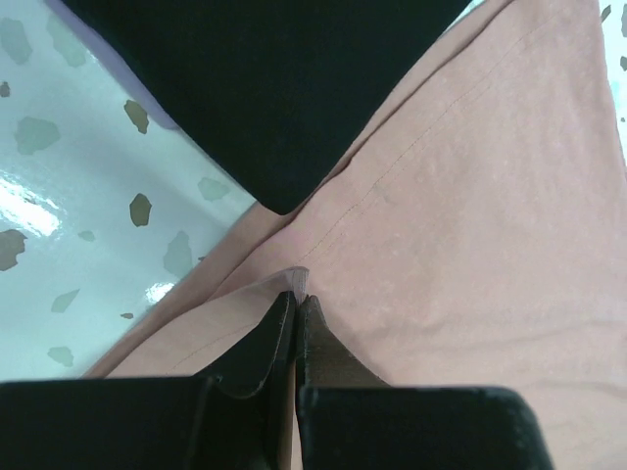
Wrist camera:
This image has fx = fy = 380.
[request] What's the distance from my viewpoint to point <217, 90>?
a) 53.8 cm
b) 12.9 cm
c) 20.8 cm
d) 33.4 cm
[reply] b
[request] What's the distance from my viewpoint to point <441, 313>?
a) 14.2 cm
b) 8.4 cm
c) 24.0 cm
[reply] c
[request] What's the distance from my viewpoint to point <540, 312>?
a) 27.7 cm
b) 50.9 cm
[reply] a
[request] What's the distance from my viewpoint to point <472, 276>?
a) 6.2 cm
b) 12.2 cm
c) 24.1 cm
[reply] c
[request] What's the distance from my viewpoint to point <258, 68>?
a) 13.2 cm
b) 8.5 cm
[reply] a
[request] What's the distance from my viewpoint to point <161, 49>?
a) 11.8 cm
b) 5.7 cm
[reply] a
